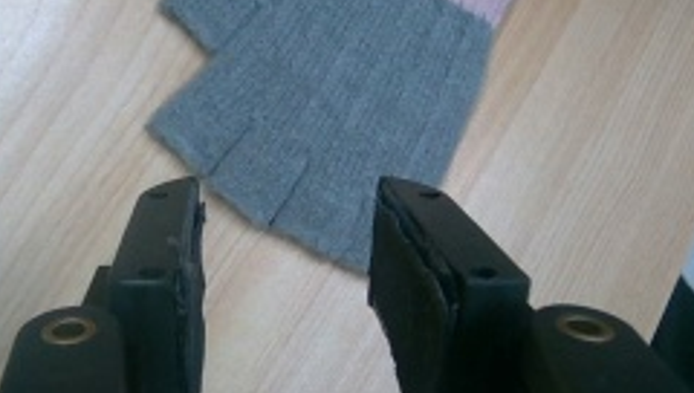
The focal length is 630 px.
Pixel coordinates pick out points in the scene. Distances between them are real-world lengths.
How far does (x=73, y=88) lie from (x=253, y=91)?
5.6cm

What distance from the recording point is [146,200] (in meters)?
0.104

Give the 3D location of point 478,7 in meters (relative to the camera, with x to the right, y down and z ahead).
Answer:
(0.046, -0.069, 0.245)

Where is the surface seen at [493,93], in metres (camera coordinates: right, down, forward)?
(0.051, -0.036, 0.240)

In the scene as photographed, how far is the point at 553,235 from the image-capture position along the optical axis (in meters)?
0.235

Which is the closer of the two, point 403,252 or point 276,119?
point 403,252

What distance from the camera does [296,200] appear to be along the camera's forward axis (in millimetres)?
200

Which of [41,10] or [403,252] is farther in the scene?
[41,10]

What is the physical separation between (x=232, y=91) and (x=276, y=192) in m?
0.035

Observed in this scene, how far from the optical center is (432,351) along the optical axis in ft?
0.280

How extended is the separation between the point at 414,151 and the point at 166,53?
8.9cm

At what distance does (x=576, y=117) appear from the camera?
0.820ft

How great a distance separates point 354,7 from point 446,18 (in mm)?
36

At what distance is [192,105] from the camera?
19.5 cm

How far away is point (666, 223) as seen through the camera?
0.828 ft

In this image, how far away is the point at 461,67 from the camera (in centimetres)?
23.5

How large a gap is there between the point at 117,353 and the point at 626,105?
0.778 feet

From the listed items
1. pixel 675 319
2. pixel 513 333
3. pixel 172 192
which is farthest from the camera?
pixel 675 319

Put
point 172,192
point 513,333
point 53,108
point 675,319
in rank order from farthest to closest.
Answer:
point 675,319 > point 53,108 > point 172,192 > point 513,333

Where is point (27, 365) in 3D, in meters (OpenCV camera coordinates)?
(-0.035, 0.019, 0.064)

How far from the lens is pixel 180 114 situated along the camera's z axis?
19.3 centimetres

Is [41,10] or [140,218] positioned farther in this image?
[41,10]

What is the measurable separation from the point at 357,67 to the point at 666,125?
127 millimetres
